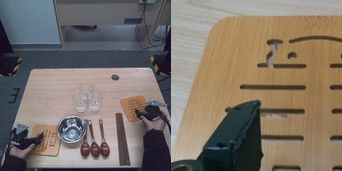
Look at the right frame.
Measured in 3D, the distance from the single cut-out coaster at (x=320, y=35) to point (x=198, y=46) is 0.078 metres.
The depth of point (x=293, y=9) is 0.188 metres.
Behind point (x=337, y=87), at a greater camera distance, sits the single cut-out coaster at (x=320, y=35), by 0.025 metres.
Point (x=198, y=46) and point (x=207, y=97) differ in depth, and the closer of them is point (x=207, y=97).
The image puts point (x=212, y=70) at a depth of 0.165 metres.
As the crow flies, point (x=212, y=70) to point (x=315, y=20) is 0.074 metres.
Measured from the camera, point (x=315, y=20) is 0.175 metres away.
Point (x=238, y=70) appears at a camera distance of 0.161 metres.
